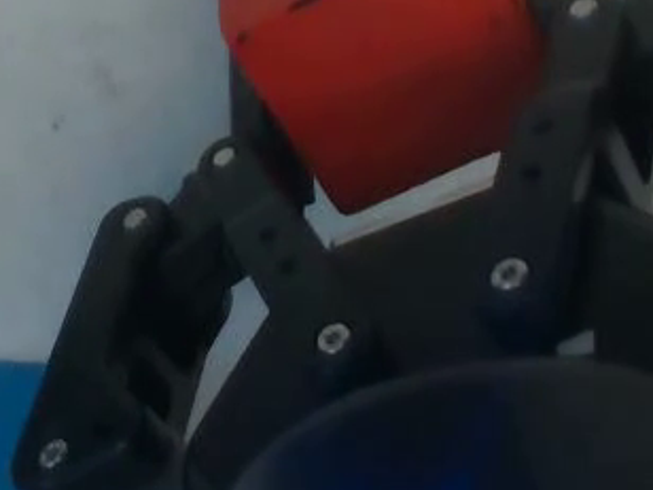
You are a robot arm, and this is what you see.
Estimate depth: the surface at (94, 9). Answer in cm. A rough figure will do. 28 centimeters
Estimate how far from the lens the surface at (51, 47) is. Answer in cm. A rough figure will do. 28 centimeters
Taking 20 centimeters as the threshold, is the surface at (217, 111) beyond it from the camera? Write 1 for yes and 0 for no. 1
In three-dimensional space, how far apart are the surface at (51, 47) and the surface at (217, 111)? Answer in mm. 41 millimeters
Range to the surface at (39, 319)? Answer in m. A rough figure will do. 0.34 meters
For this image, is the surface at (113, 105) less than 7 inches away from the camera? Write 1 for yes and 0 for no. 0
